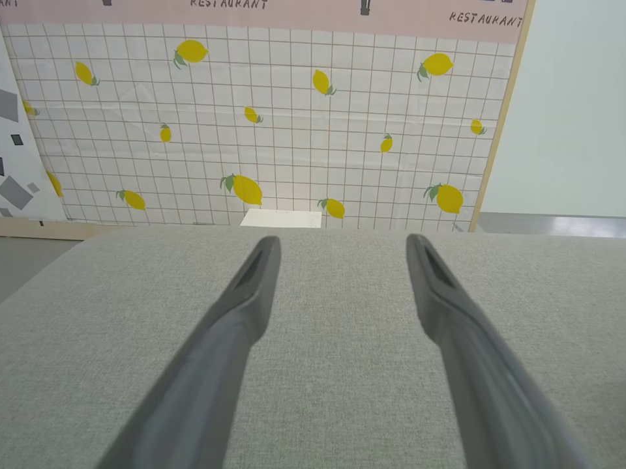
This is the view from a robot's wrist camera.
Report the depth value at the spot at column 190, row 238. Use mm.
408 millimeters
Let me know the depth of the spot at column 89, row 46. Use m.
0.743 meters
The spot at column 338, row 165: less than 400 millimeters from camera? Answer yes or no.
no
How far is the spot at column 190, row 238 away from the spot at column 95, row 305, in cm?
13.3 centimeters
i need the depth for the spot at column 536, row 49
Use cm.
83.2 centimeters
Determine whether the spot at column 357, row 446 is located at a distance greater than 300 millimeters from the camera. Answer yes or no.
no
